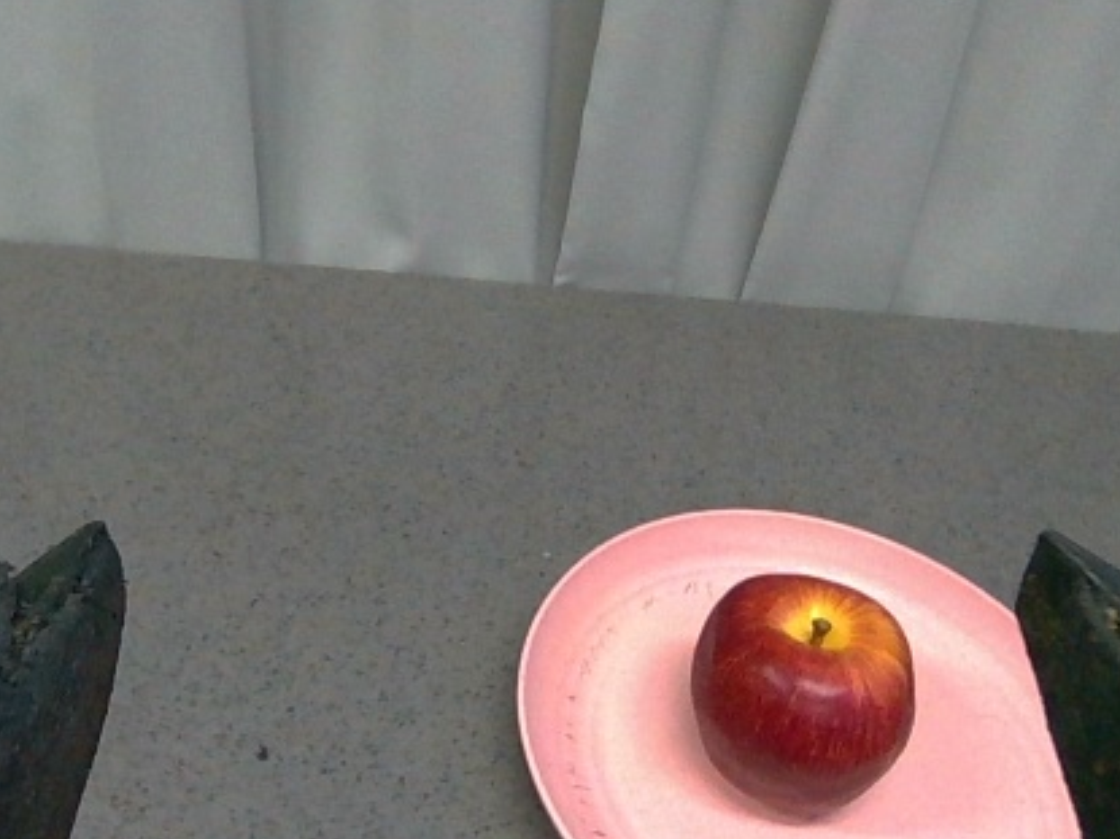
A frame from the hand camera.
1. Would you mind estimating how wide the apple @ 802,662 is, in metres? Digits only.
0.073
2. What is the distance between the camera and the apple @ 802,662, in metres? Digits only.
0.363
